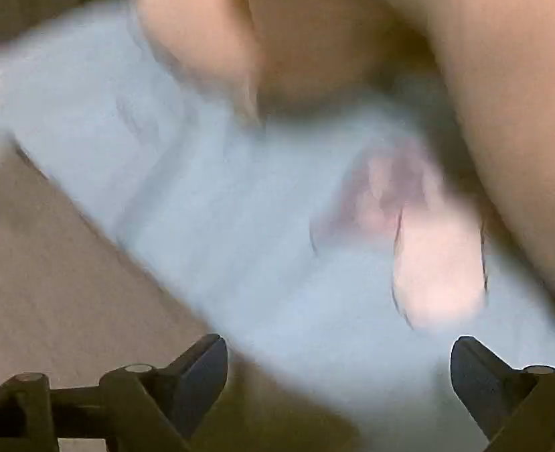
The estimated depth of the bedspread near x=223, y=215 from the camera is 257 mm.
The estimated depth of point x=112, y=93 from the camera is 346 mm.
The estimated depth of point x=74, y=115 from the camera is 328 mm.
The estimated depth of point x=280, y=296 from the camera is 221 mm.
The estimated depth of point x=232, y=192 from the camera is 269 mm.
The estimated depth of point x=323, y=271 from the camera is 231 mm.
